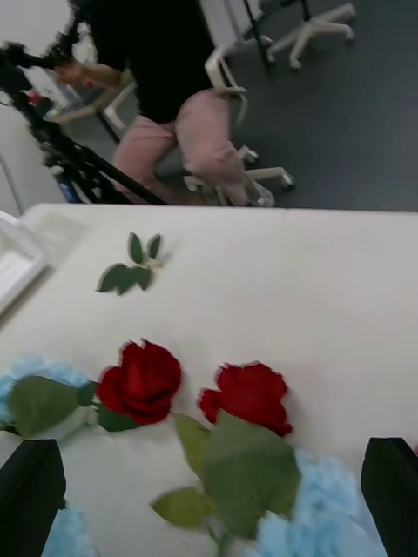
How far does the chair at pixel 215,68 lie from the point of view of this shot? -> 127.2 centimetres
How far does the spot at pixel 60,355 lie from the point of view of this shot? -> 54.8 centimetres
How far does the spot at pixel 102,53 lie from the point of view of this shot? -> 126.8 centimetres
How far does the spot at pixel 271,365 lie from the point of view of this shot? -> 36.8 centimetres
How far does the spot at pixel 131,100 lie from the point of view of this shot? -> 164.9 centimetres
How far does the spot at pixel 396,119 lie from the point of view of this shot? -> 170.3 centimetres
